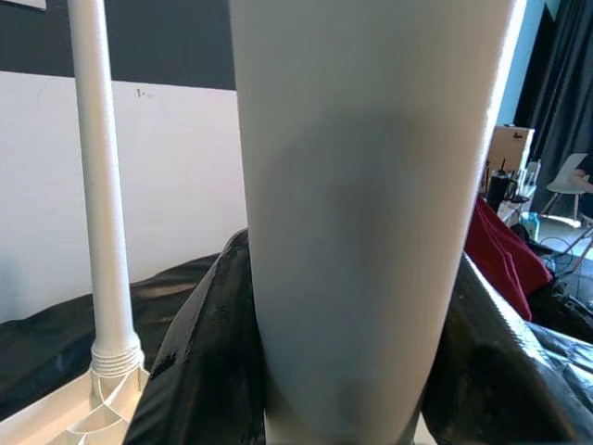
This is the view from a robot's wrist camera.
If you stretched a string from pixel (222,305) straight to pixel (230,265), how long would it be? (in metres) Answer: Best guess: 0.010 metres.
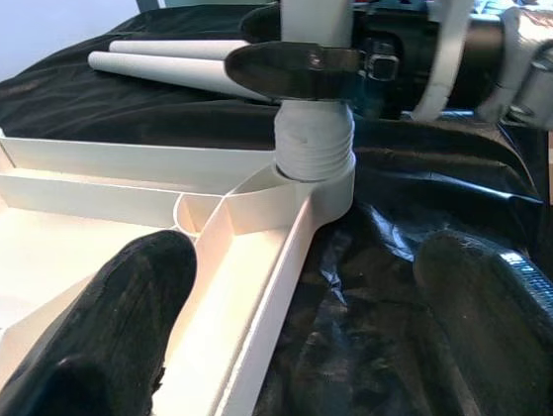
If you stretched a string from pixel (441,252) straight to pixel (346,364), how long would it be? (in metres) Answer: Best guess: 0.133 metres.
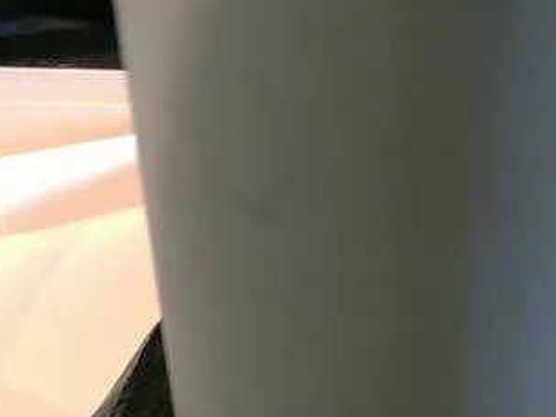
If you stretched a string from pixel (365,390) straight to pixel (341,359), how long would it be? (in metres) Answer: Best guess: 0.003 metres.
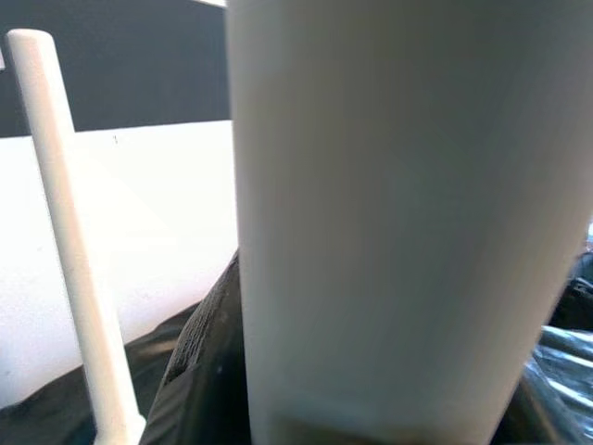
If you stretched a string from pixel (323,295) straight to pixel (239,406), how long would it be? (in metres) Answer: Best guess: 0.025 metres.
